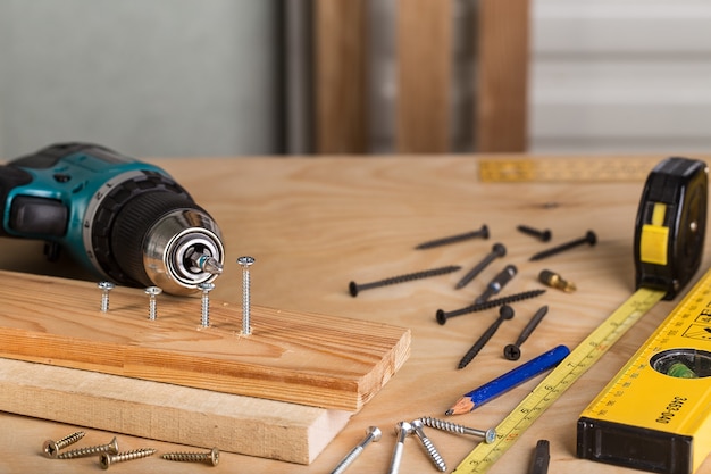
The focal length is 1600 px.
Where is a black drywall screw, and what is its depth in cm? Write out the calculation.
Location: (401, 279)
Opposite edges: (349, 290), (460, 267)
Apparent size = sqrt((460 - 349)**2 + (290 - 267)**2) = 113 px
Physical size ~ 7.8 cm
Distance = focal length * physical size / apparent size = 1600 * 7.8 / 113 = 110.4 cm
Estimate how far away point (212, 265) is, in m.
0.97
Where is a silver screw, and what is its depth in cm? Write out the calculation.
Location: (245, 293)
Opposite edges: (245, 257), (245, 334)
Apparent size = 334 - 257 = 77 px
Physical size ~ 4.4 cm
Distance = focal length * physical size / apparent size = 1600 * 4.4 / 77 = 91.4 cm
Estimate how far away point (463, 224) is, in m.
1.26
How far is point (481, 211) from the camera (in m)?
1.29
